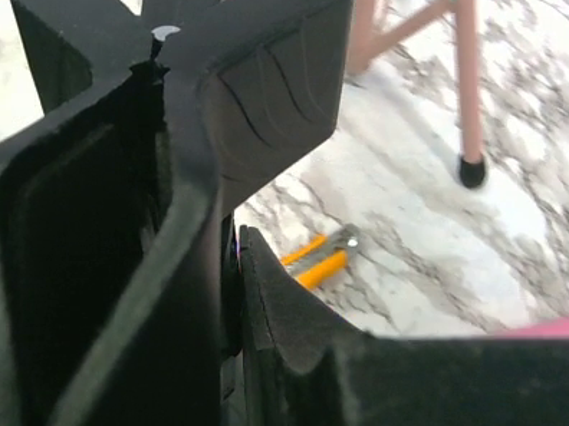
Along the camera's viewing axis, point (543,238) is 0.416 m out.
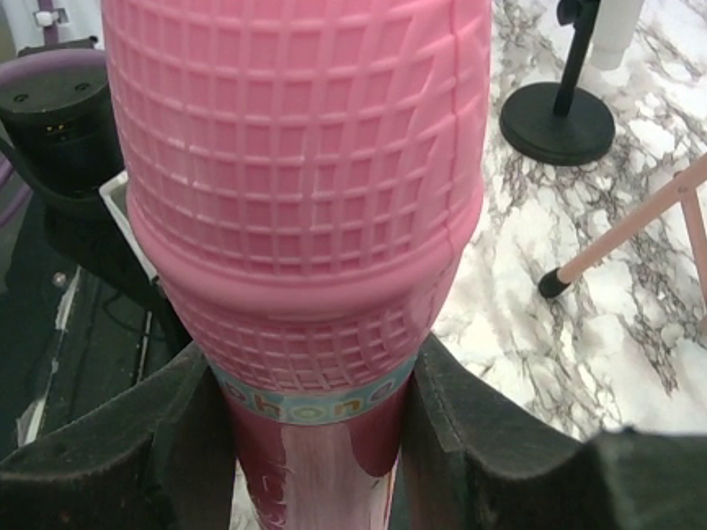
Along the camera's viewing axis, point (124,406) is 0.093 m out.
